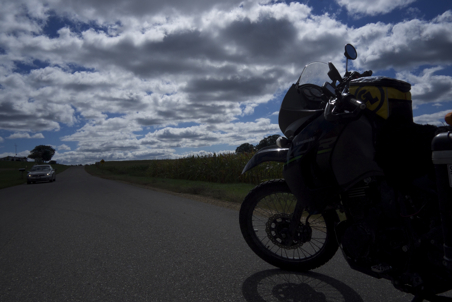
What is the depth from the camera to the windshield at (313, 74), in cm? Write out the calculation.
Opposite edges: (299, 80), (331, 80)
Physical size across the line of sight ≈ 19.1 cm
Size in the image = 331 - 299 = 32 px
Focal length ≈ 340 px
Distance from the camera = focal length × physical size / size in the image = 340 × 19.1 / 32 = 202.9 cm
